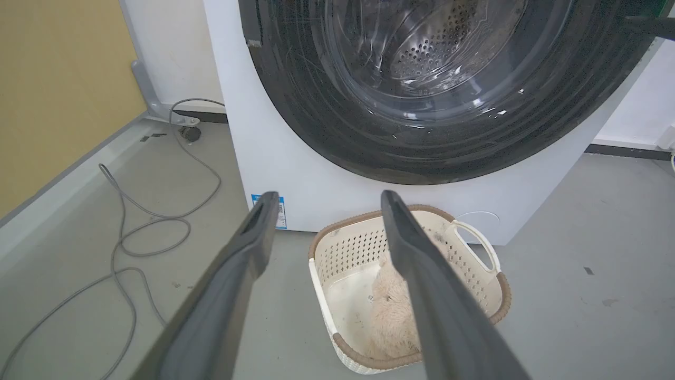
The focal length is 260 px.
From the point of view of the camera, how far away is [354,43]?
0.378 meters

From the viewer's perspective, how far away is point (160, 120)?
97.6 centimetres

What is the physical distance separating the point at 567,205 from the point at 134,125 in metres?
1.522

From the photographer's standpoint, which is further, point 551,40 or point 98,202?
point 98,202

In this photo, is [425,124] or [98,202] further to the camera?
[98,202]

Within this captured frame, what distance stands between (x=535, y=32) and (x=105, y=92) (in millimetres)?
1083

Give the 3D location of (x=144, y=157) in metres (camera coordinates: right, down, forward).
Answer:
(-0.664, -0.093, 0.882)

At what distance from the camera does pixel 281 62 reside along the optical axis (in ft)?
1.125

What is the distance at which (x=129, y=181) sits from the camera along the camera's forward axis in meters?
0.789

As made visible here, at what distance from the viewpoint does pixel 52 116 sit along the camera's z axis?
24.73 inches

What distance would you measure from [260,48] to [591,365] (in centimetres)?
80.3

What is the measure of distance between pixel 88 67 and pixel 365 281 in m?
0.962

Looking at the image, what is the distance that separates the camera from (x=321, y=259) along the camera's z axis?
0.490 meters

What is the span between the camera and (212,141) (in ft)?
3.188

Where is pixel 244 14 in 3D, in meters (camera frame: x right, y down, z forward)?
(-0.108, -0.203, 0.302)

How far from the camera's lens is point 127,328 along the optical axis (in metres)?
0.480

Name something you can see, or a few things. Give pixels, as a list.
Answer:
- clear glass bowl (422, 53)

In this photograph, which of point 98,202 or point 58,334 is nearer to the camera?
point 58,334
